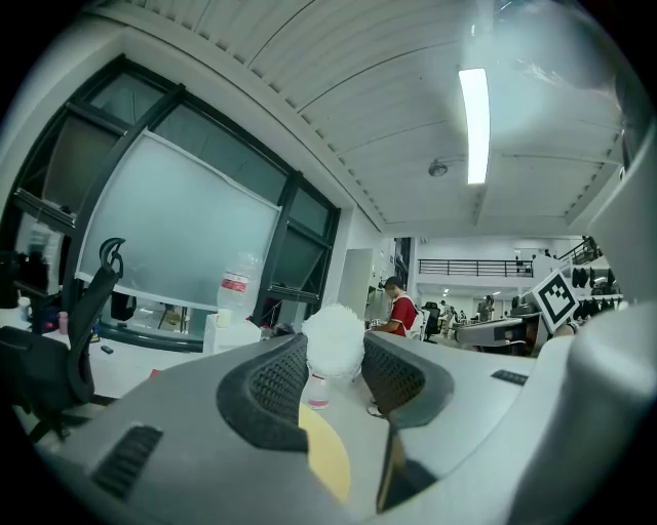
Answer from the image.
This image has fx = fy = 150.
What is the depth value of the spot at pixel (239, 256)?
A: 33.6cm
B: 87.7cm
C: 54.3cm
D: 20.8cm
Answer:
B: 87.7cm
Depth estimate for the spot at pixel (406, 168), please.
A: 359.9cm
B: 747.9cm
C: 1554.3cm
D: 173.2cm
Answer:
D: 173.2cm
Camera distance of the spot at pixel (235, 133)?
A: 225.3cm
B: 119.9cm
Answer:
B: 119.9cm
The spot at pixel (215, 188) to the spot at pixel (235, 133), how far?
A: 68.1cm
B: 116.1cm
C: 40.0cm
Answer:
A: 68.1cm
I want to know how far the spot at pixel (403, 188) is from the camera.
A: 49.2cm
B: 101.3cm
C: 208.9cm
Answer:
C: 208.9cm
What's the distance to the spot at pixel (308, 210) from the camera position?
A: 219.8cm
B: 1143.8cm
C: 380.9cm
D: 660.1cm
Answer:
A: 219.8cm
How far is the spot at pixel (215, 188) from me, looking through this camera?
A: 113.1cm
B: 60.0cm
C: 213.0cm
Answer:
A: 113.1cm
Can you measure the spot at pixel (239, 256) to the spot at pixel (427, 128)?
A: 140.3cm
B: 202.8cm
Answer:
B: 202.8cm
